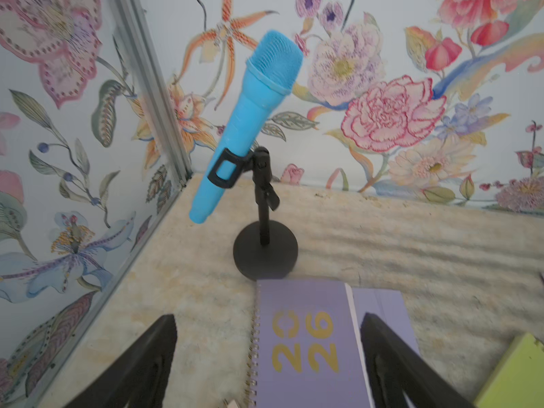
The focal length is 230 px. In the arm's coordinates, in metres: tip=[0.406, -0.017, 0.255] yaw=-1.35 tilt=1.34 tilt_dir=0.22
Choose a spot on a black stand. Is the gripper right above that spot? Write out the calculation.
Black stand: at (265, 255)
Where the gripper would land: below the picture
Offset right in the picture ~ -0.009 m
Offset up in the picture ~ 0.191 m
Picture right, in the arm's axes = (cos(yaw), sin(yaw)) = (cos(-1.35), sin(-1.35)) = (0.219, -0.976)
Picture up, in the arm's axes = (-sin(yaw), cos(yaw)) = (0.976, 0.219)
Move = offset right * picture right + offset up * picture up = -0.009 * (0.219, -0.976) + 0.191 * (0.976, 0.219) = (0.184, 0.051) m
New position = tip + move = (0.406, -0.017) + (0.184, 0.051) = (0.590, 0.034) m
Length of the move = sqrt(0.184**2 + 0.051**2) = 0.191 m
Lined up (within 0.02 m)? 0.191 >= 0.02, so no
